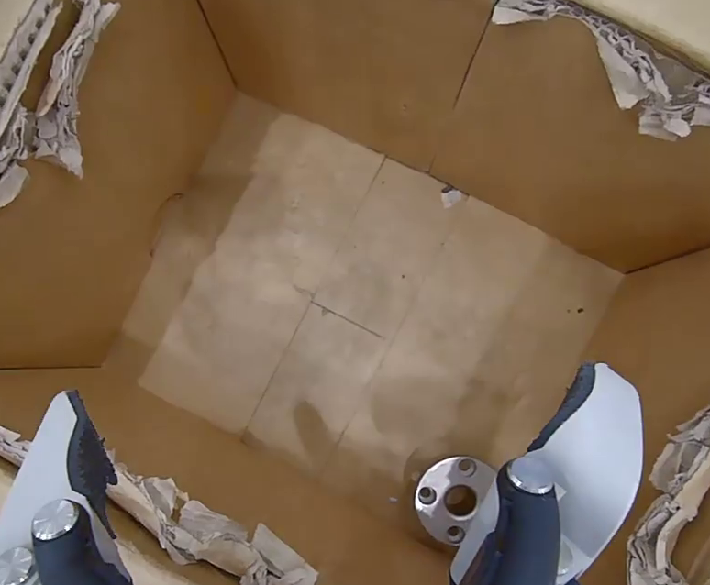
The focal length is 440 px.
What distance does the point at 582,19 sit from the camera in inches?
6.09

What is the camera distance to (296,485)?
25.8 cm

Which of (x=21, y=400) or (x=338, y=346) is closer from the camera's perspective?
(x=21, y=400)

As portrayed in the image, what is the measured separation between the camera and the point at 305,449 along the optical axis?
11.28 inches

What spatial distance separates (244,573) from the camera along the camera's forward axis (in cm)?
14.4

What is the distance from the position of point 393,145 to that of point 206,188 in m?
0.130

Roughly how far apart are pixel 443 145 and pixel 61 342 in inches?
9.69

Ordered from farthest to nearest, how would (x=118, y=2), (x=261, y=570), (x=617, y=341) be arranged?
(x=617, y=341) > (x=118, y=2) > (x=261, y=570)

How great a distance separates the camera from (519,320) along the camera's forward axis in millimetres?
294

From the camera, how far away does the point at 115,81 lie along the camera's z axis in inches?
8.24

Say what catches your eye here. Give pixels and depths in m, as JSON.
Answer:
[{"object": "flange", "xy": [436, 512], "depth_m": 0.258}, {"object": "box", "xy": [341, 64], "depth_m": 0.240}]

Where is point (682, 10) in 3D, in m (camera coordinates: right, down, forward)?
(0.114, -0.099, 0.160)

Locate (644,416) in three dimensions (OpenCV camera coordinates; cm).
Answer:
(12.6, 5.4, 18.8)

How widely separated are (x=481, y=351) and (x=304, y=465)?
141mm

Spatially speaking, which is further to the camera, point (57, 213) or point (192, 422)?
point (192, 422)

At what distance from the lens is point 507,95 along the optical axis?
0.196 m

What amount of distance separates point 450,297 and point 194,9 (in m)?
0.215

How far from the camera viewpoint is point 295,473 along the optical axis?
0.923 ft
